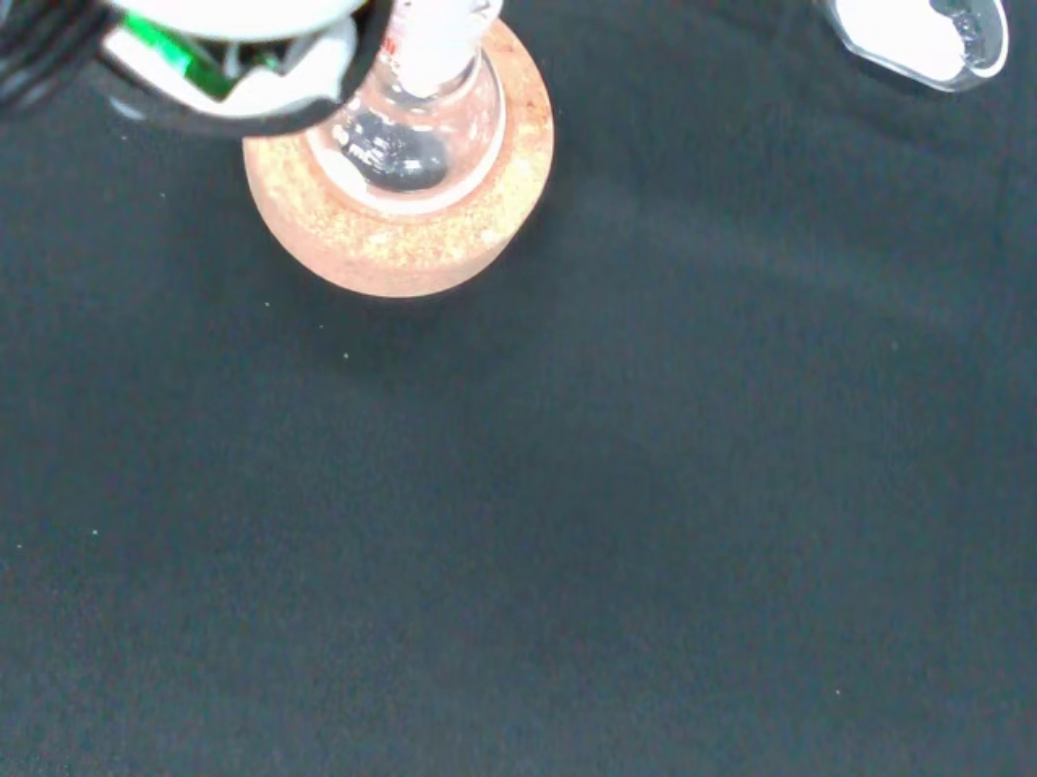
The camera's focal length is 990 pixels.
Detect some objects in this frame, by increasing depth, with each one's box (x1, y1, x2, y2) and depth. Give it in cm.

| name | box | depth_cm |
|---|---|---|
| clear glass flask | [306, 0, 506, 217] | 23.9 |
| round cork ring | [243, 21, 554, 298] | 24.5 |
| clear glass flask | [818, 0, 1009, 92] | 32.8 |

